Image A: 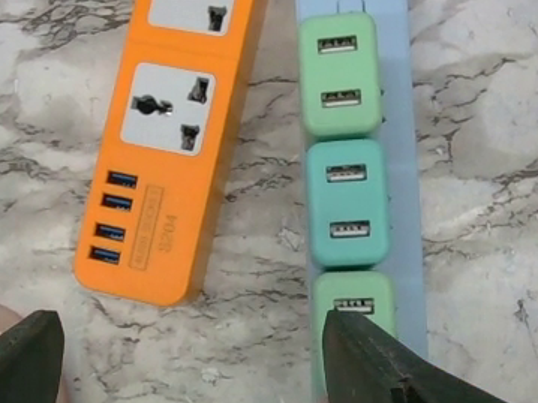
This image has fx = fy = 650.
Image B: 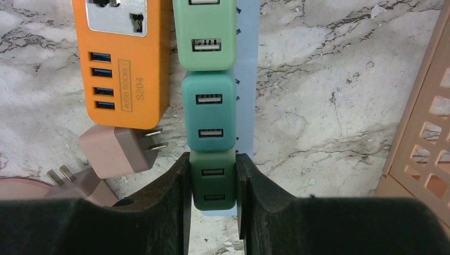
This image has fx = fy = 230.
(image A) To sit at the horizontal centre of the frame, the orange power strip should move right.
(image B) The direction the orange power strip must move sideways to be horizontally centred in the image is right.
